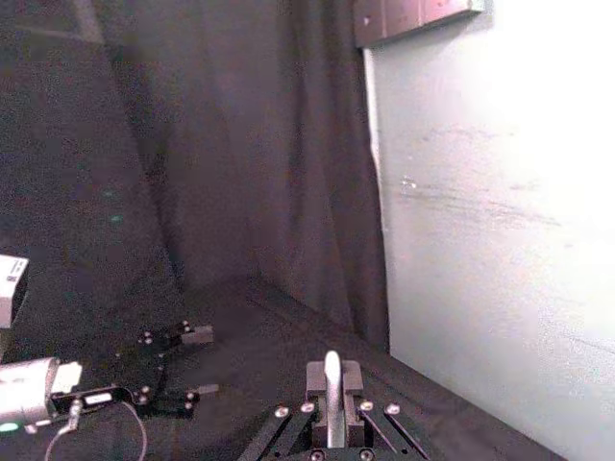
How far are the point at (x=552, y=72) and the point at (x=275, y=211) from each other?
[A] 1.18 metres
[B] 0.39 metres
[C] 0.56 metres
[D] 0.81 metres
[C] 0.56 metres
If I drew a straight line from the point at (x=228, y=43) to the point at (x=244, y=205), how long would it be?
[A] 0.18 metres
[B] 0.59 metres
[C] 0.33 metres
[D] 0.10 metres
[C] 0.33 metres
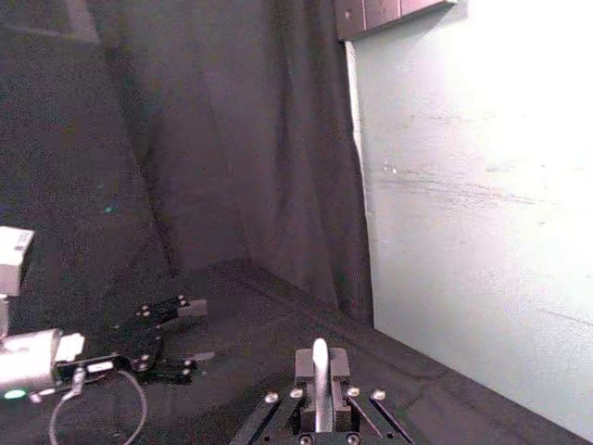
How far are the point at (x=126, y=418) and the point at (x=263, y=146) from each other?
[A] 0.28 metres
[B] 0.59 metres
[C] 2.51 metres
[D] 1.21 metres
[B] 0.59 metres
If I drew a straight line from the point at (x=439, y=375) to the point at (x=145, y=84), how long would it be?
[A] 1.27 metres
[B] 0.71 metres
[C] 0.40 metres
[B] 0.71 metres
